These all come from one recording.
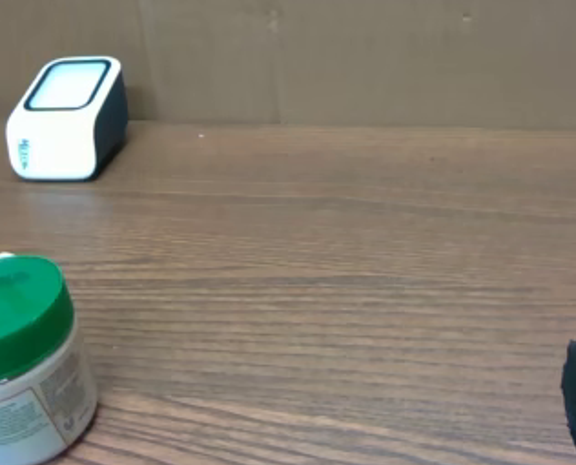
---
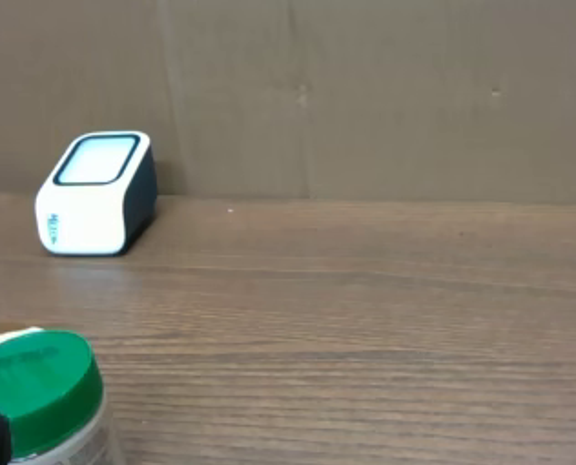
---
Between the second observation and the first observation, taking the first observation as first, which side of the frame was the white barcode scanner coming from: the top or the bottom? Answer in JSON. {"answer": "the top"}
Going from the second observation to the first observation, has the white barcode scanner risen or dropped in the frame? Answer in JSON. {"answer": "risen"}
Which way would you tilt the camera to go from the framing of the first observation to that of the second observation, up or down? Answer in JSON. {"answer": "up"}
